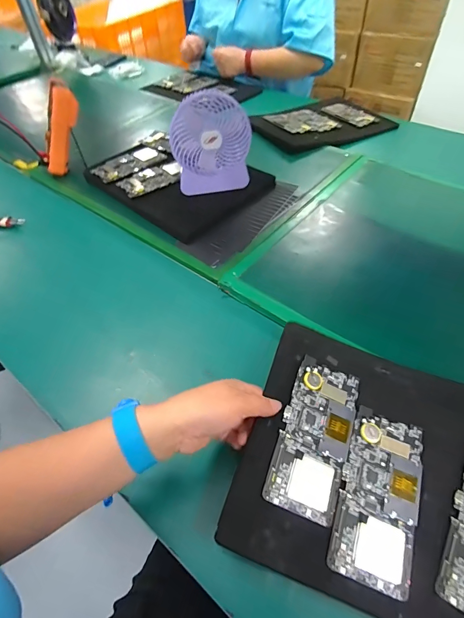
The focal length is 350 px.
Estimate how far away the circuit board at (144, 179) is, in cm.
72.6
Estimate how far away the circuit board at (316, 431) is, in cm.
36.6
